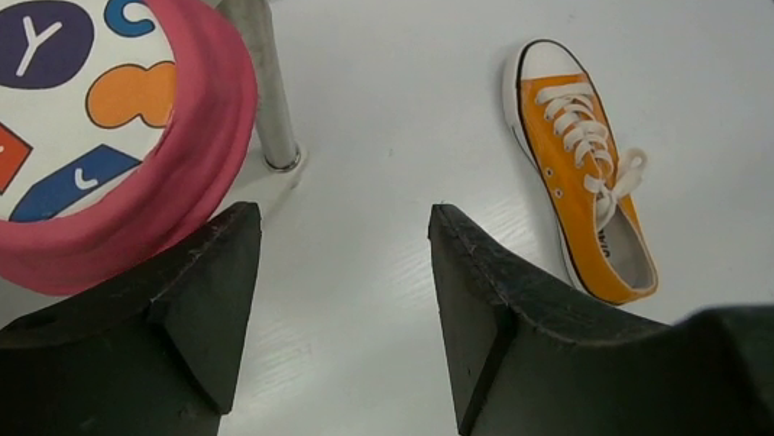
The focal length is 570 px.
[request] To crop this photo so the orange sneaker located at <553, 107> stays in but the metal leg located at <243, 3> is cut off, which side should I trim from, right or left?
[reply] left
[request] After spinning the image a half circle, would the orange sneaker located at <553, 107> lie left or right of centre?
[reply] left
